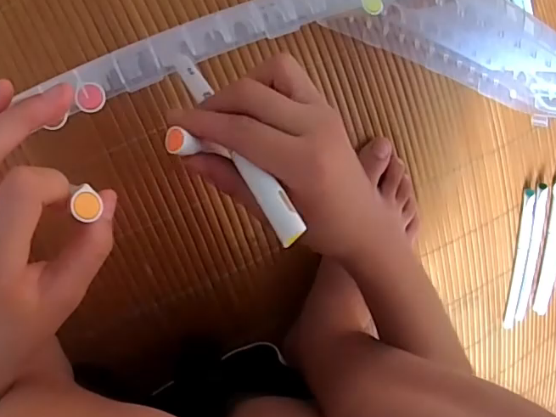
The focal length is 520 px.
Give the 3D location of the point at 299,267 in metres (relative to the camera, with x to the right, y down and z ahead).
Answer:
(0.017, 0.046, 0.414)

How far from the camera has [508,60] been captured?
334 millimetres

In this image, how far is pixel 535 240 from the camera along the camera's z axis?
473 millimetres

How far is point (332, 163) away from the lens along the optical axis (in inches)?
8.83

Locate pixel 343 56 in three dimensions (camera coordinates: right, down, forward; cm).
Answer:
(5.5, -11.1, 37.8)

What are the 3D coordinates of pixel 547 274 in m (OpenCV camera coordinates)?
(0.294, 0.056, 0.496)

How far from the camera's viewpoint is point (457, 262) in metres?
0.454

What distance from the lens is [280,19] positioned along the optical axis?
20.0cm

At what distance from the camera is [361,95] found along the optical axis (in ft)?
1.279

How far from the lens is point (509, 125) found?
1.451ft

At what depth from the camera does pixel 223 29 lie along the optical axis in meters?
0.192

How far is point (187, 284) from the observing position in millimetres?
375
